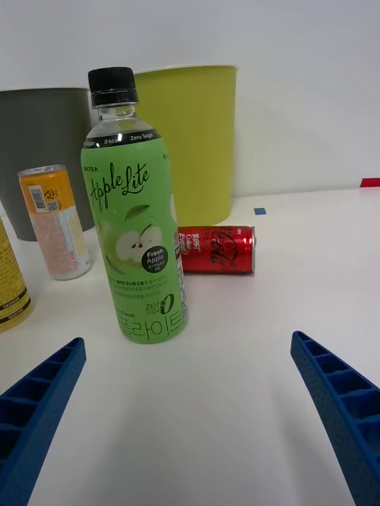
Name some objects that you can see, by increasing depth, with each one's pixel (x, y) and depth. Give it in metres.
1. green plastic bottle: [125, 164]; 0.200 m
2. orange and white can: [47, 191]; 0.340 m
3. red soda can: [215, 249]; 0.342 m
4. yellow-green bin: [192, 108]; 0.422 m
5. dark gray bin: [39, 127]; 0.464 m

